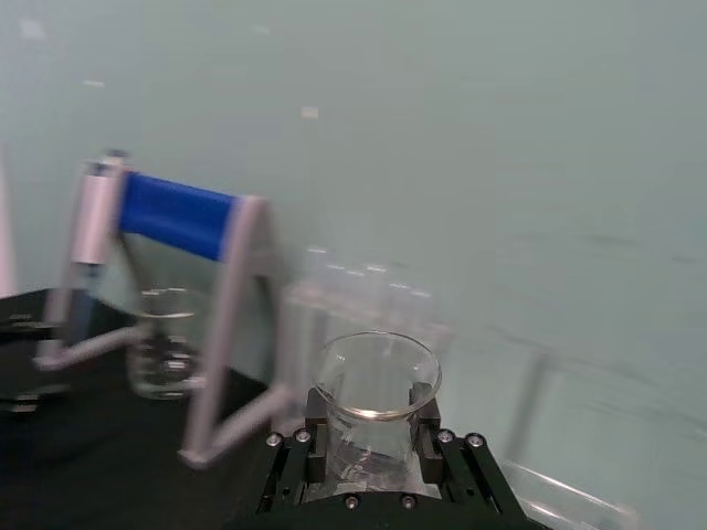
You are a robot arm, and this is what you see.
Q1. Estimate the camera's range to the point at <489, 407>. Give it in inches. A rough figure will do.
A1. The depth is 17 in.

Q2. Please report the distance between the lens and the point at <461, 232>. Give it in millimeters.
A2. About 408 mm.

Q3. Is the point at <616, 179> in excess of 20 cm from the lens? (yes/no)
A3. Yes

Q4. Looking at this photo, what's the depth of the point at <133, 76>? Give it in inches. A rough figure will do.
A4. The depth is 24 in.

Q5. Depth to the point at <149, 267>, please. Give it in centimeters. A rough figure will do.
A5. It's about 70 cm away.

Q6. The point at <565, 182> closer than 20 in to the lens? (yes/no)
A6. Yes

